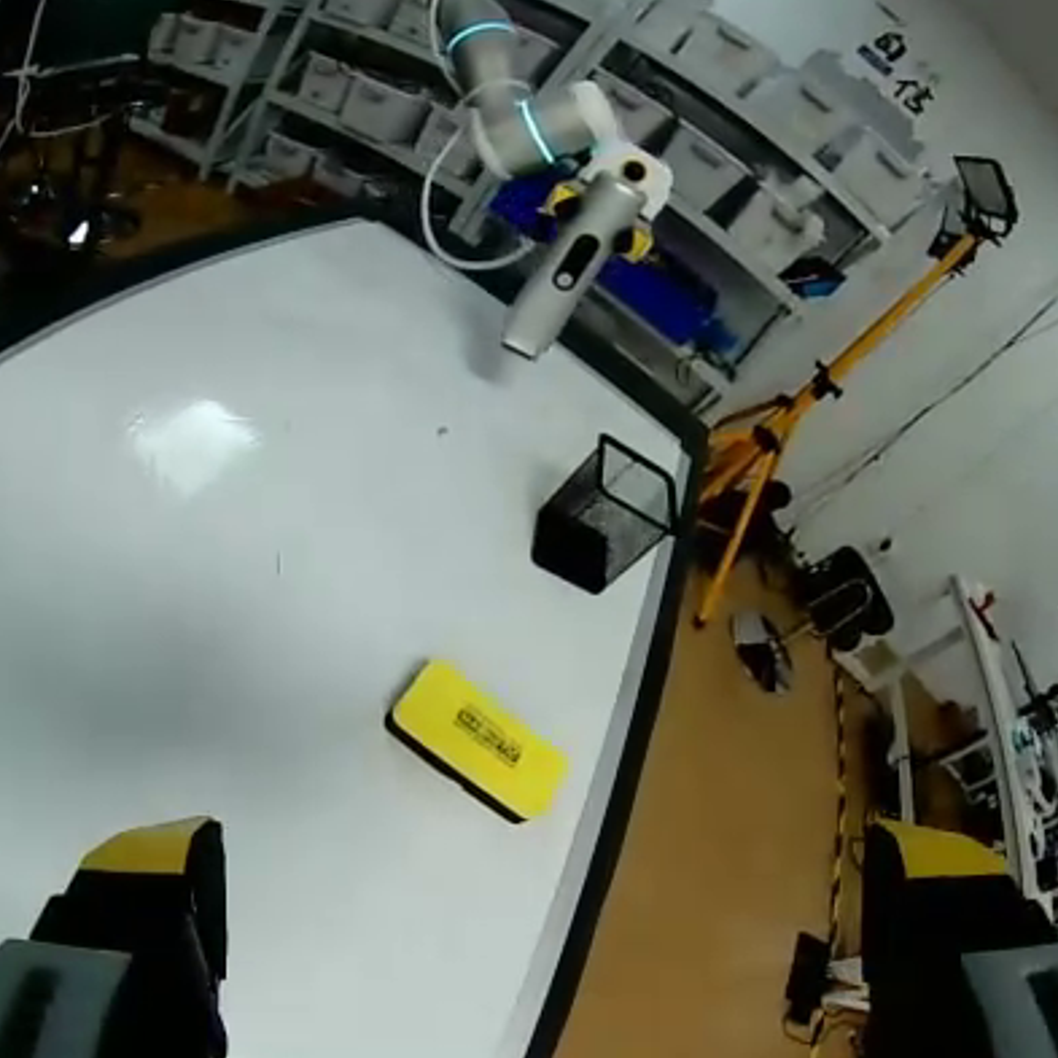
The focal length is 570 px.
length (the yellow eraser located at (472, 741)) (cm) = 11.4
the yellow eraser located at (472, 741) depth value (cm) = 32.6
